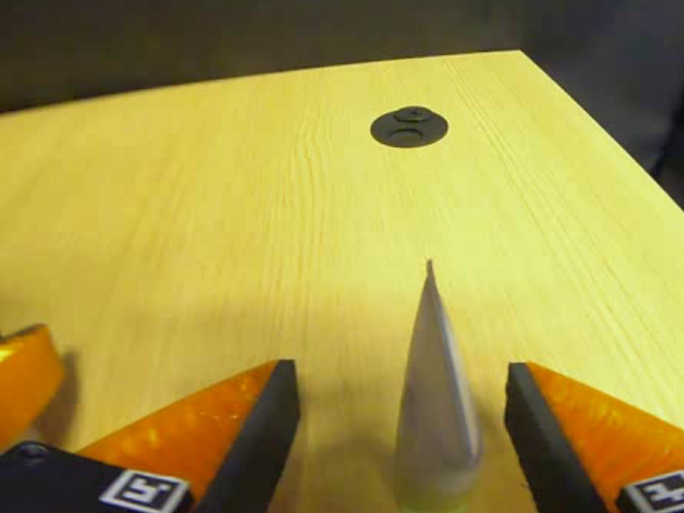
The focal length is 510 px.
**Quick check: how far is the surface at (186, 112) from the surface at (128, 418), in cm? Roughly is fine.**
Roughly 29 centimeters.

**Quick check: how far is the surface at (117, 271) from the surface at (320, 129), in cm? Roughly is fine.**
Roughly 18 centimeters.

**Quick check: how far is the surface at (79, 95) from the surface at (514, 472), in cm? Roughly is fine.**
Roughly 49 centimeters.

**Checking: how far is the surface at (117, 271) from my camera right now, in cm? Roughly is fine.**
It's 26 centimeters away.

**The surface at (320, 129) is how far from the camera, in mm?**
341 millimeters.

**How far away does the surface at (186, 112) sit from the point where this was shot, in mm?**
Estimated at 383 millimeters.

